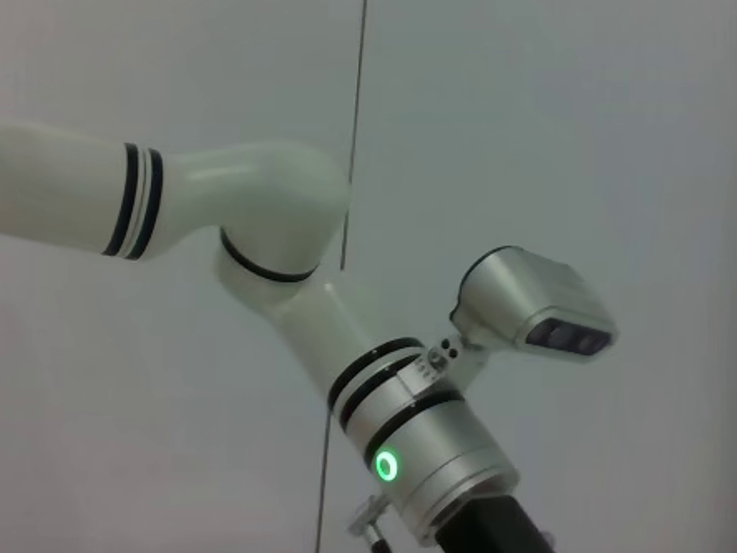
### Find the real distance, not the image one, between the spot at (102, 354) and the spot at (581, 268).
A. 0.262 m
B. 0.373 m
B. 0.373 m

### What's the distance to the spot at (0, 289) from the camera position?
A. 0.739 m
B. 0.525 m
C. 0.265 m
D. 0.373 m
A. 0.739 m

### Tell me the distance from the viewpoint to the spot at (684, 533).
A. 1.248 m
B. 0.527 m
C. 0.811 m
C. 0.811 m

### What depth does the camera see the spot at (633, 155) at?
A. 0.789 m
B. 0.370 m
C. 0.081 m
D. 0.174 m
A. 0.789 m

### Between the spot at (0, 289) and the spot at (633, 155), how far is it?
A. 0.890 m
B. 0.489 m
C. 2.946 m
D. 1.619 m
B. 0.489 m

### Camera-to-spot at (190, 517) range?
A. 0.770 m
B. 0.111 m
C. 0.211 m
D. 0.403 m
A. 0.770 m

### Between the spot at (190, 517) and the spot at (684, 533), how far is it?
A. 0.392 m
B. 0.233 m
A. 0.392 m

